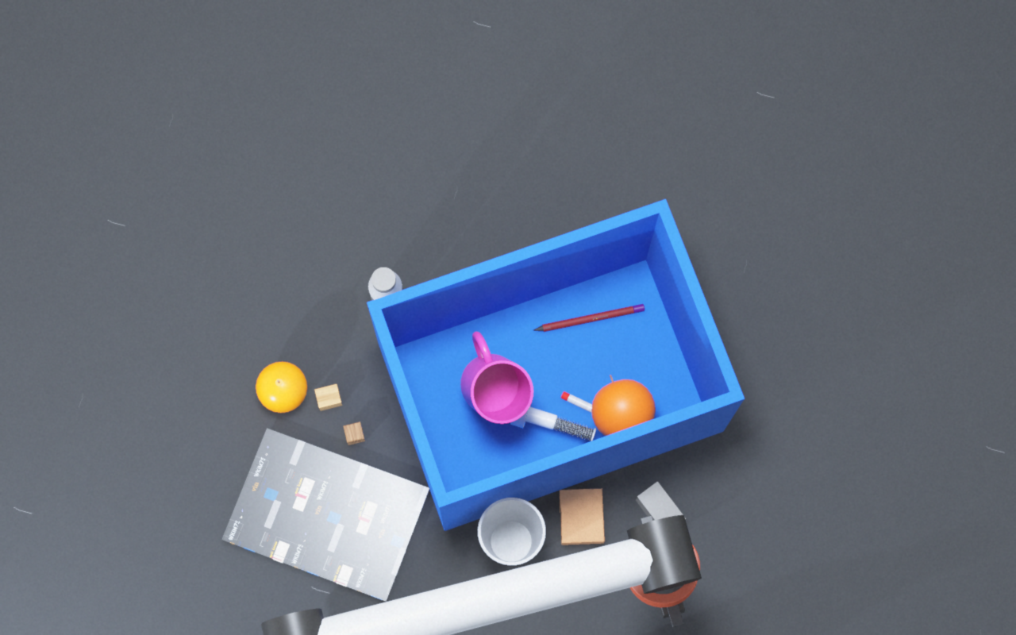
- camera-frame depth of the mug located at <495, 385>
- 8.0 feet
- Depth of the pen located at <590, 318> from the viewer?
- 8.1 feet
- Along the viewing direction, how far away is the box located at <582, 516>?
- 7.9 feet
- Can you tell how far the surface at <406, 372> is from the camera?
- 8.1 feet
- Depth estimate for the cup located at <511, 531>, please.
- 8.0 feet
